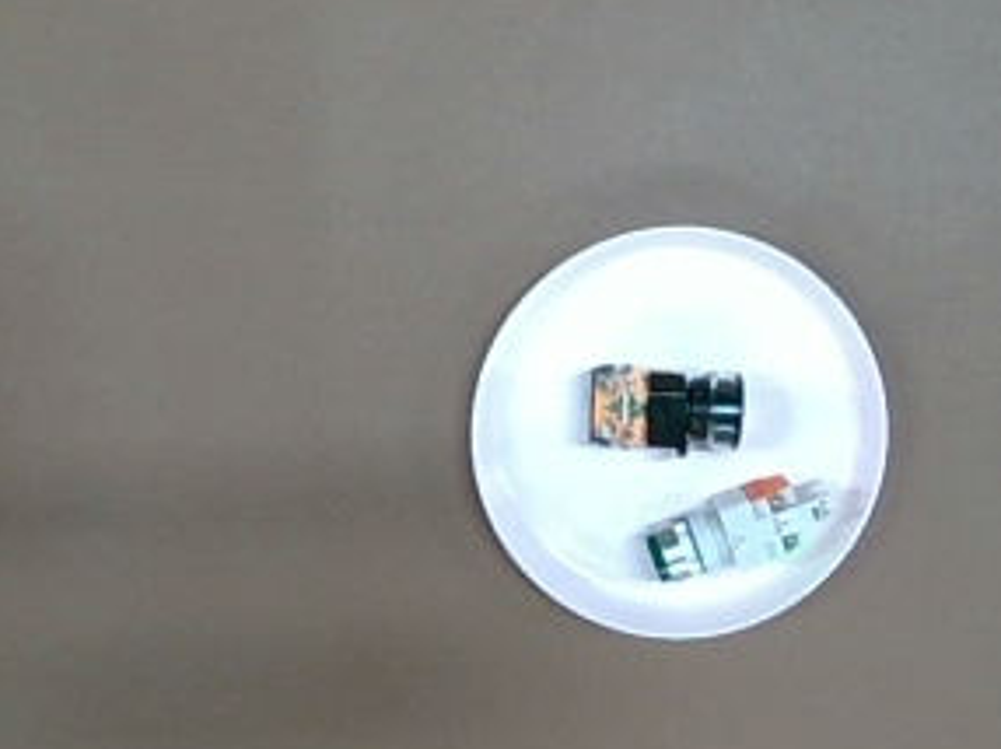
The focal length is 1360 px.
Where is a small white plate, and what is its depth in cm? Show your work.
Position in the image: (687, 299)
Opposite edges: (474, 434), (887, 434)
Size in the image = 887 - 474 = 413 px
True size ~ 18.5 cm
Distance from the camera = focal length * true size / size in the image = 1360 * 18.5 / 413 = 60.9 cm
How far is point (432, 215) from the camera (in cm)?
61.2
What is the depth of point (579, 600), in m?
0.62
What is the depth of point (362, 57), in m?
0.60
